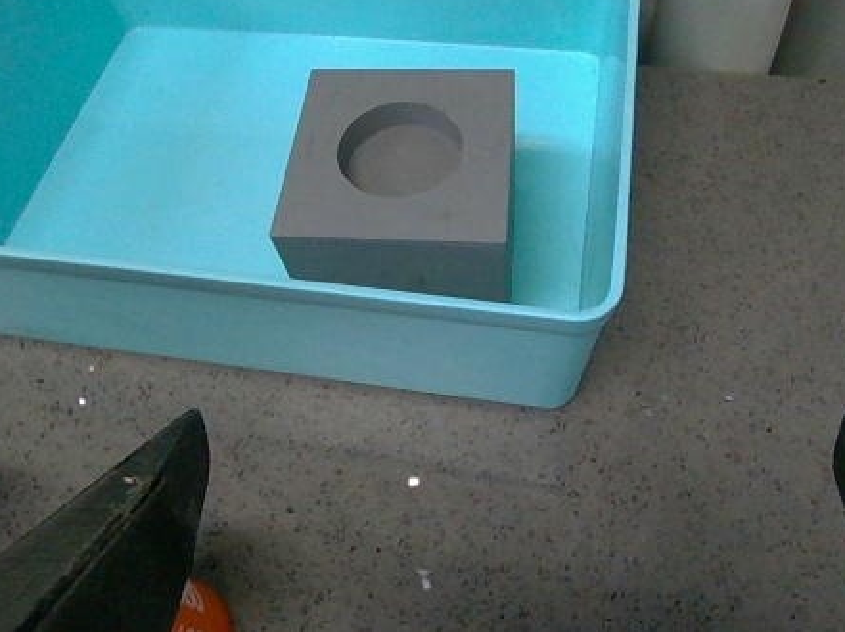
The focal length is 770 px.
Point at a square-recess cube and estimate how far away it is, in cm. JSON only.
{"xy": [401, 156], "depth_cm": 31.7}
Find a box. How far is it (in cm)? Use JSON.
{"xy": [56, 169], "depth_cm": 42.1}
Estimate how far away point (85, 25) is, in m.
0.442
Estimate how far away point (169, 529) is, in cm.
8.7
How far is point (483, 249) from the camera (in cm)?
28.1
